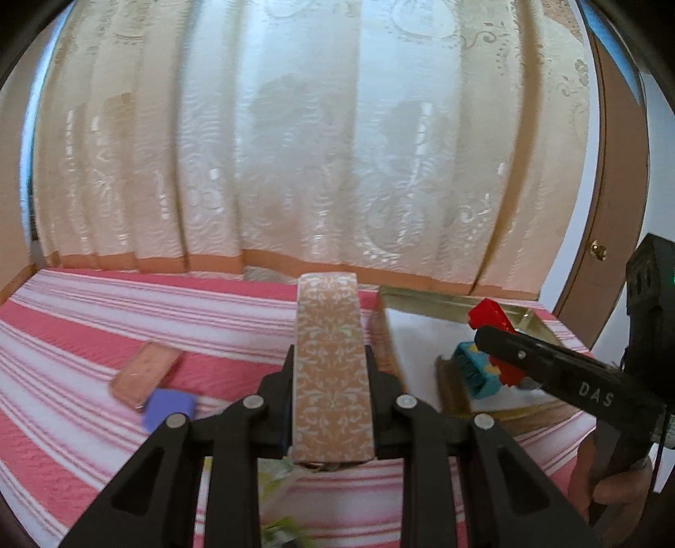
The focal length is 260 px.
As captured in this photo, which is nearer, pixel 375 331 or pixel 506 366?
pixel 506 366

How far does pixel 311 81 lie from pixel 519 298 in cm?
60.9

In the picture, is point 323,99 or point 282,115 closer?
point 323,99

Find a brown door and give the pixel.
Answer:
(620, 210)

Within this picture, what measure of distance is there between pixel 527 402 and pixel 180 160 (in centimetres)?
52.3

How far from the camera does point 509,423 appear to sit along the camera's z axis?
164mm

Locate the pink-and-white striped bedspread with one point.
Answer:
(106, 312)

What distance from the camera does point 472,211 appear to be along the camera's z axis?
0.371m

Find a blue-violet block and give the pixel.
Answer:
(169, 407)

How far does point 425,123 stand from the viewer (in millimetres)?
284

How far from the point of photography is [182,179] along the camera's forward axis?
27.4 cm

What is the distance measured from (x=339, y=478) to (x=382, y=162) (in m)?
0.366

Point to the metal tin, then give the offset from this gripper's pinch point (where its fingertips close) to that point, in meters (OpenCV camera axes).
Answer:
(422, 295), offset (0.125, -0.025, 0.204)

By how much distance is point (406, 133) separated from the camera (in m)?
0.296

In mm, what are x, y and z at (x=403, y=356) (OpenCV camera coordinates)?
(83, 77, 275)

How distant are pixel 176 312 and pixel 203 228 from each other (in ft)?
0.398

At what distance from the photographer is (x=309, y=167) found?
306 mm

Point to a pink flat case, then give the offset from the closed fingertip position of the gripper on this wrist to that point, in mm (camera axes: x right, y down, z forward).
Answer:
[144,373], offset (-162, 40, 42)

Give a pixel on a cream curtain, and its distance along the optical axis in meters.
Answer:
(295, 147), 0.296 meters

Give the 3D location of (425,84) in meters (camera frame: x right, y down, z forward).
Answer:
(0.129, -0.278, 0.250)

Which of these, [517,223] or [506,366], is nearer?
[506,366]

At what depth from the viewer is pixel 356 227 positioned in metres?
0.378

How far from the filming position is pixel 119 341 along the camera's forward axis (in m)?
0.214
